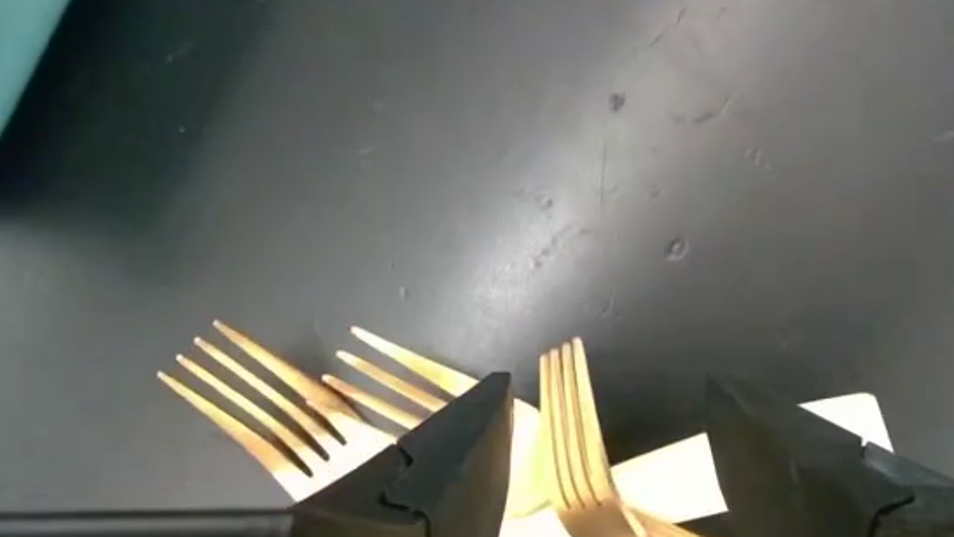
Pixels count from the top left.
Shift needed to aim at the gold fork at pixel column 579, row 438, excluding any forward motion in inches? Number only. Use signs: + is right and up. (-0.2, -0.6)
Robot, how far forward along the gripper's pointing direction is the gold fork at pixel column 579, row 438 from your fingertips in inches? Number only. 0.4
